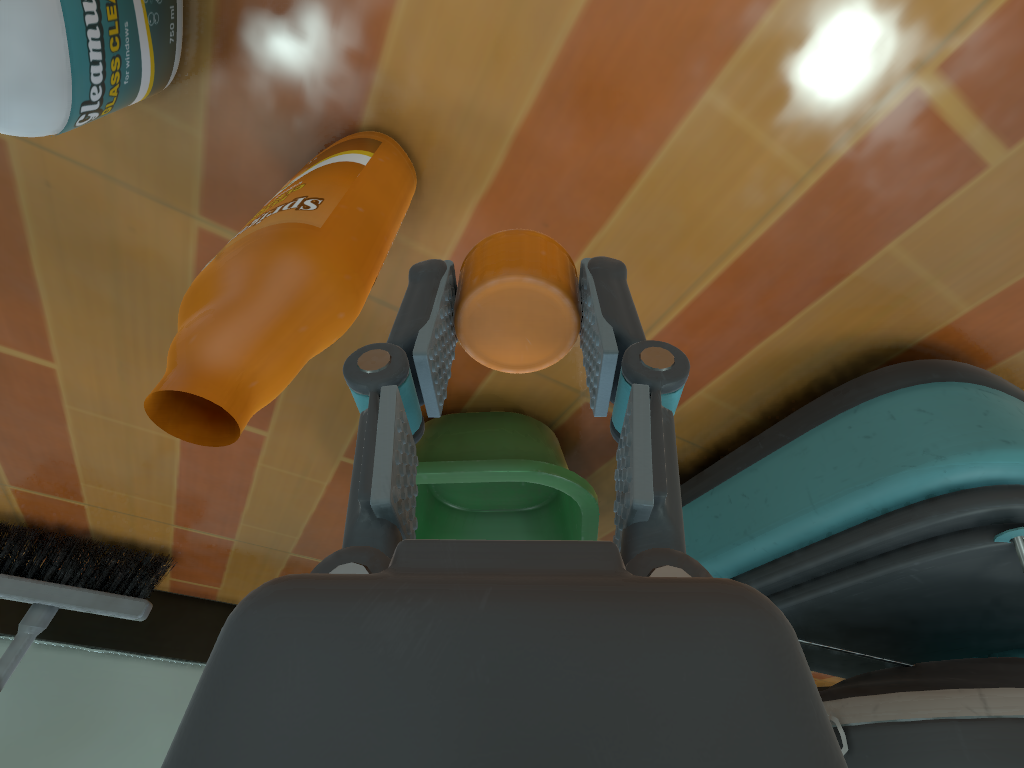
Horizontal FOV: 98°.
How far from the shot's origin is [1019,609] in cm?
42.8

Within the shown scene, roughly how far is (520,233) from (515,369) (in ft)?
0.137

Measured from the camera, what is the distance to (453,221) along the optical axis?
358 mm

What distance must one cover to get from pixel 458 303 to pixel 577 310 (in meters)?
0.034

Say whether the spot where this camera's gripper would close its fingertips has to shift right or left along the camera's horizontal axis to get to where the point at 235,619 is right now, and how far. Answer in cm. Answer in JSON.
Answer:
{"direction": "left", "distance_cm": 3.5}

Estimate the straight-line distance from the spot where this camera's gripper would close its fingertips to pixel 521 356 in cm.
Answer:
1.3

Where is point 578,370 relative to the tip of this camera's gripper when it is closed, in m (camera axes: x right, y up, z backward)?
(0.068, -0.006, -0.334)

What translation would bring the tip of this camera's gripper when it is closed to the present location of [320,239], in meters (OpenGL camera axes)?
(-0.090, 0.047, -0.070)

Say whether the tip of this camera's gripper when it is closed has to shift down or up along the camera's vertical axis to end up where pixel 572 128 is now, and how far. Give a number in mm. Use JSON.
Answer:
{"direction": "up", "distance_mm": 156}

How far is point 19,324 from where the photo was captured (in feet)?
1.465

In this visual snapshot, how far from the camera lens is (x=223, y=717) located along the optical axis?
0.046m

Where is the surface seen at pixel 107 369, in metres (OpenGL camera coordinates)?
(-0.442, 0.016, -0.488)

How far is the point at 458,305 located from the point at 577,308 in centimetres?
3.4

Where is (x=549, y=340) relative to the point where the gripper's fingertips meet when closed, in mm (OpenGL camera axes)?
(10, -7, -1)

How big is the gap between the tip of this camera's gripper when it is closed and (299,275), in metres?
0.115

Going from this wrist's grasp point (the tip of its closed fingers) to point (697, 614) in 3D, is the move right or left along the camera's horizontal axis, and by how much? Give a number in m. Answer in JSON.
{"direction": "right", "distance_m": 0.020}

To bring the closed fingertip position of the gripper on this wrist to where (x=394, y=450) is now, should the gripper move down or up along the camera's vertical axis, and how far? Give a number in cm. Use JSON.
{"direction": "down", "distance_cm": 3.3}

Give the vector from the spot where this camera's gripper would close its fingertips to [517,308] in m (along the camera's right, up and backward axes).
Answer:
(0.000, 0.002, 0.007)

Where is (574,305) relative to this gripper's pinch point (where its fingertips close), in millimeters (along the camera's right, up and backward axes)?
(16, 2, 8)

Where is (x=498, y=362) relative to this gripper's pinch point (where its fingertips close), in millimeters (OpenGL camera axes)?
(-6, -13, -8)
